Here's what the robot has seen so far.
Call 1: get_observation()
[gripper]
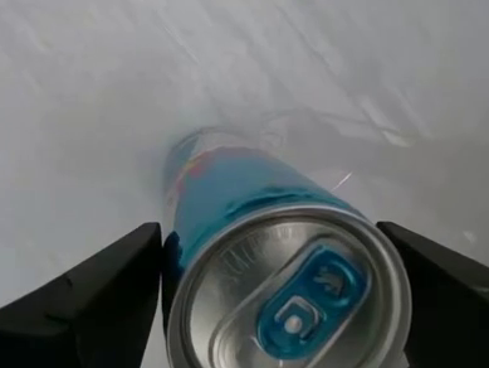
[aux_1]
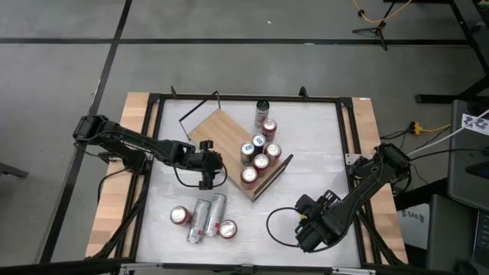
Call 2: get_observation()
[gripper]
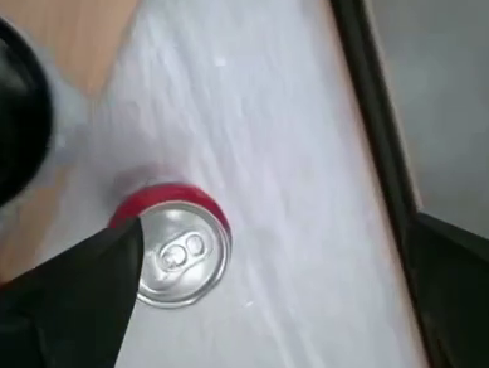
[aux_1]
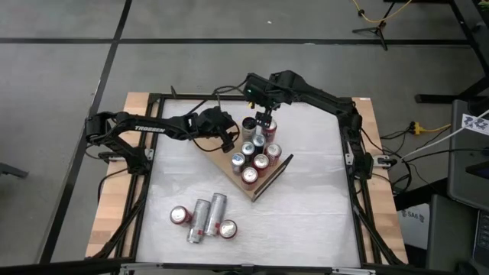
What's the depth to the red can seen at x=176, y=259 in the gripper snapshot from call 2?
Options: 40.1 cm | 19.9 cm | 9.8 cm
19.9 cm
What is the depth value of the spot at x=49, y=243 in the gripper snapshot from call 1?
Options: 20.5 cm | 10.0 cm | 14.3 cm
20.5 cm
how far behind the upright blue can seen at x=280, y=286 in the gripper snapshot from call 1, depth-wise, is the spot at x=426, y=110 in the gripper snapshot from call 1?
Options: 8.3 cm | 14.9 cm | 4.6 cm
14.9 cm
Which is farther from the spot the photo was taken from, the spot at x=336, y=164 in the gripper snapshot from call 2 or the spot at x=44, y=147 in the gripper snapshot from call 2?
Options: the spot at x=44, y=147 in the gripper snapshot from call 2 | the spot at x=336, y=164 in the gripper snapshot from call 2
the spot at x=336, y=164 in the gripper snapshot from call 2
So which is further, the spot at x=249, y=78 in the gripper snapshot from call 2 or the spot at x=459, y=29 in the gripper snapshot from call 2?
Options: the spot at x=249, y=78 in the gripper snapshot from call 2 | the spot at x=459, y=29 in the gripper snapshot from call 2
the spot at x=459, y=29 in the gripper snapshot from call 2
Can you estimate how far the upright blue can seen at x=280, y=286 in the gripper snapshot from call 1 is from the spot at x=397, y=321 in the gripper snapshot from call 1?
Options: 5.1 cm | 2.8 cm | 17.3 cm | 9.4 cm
2.8 cm
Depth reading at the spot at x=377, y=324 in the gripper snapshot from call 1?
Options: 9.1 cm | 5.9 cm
9.1 cm
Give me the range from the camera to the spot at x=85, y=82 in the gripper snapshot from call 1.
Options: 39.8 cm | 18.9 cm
18.9 cm
